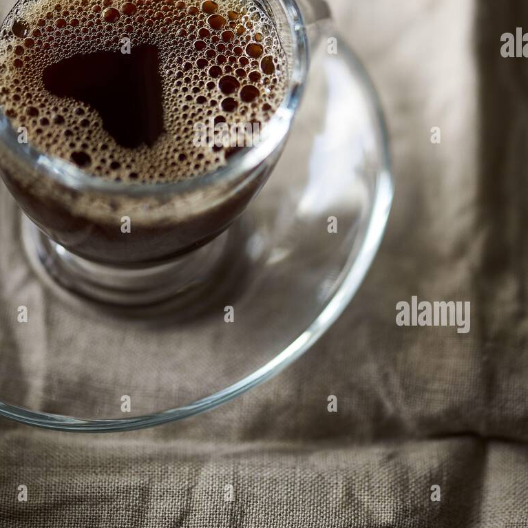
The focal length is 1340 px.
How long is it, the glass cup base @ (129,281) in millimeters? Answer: 43
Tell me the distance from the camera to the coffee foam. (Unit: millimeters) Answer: 278
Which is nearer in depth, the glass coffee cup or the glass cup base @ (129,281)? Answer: glass coffee cup
